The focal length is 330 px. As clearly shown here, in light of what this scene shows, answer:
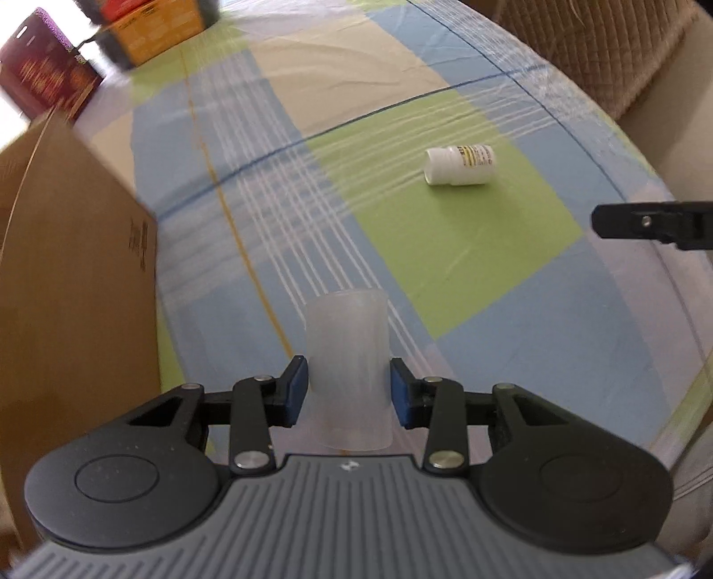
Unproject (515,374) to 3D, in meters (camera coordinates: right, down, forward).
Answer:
(0.099, 0.054, 0.177)

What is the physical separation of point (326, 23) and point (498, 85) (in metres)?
0.206

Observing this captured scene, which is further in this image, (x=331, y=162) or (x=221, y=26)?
(x=221, y=26)

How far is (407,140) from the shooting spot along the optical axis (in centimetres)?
23.4

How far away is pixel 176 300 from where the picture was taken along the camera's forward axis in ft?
0.656

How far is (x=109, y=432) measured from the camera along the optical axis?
57mm

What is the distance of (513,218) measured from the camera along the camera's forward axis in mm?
211

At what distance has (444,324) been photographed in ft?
0.621

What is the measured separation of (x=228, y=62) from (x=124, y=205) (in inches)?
8.41

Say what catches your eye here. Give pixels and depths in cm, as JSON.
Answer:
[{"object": "cardboard box", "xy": [76, 276], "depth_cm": 12.0}, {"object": "small white bottle", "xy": [459, 166], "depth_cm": 19.7}, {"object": "checked tablecloth", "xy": [468, 267], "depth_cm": 20.0}]

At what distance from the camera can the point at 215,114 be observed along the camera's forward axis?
9.94 inches

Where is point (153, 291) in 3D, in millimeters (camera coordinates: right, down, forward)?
(-134, 5, 199)

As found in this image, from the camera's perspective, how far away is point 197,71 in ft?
0.912

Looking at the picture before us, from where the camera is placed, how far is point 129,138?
0.253 meters

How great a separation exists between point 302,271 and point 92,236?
128 millimetres

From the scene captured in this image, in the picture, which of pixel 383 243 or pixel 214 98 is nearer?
pixel 383 243

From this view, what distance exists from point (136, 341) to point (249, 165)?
148 mm

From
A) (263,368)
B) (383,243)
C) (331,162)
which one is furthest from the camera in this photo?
(331,162)
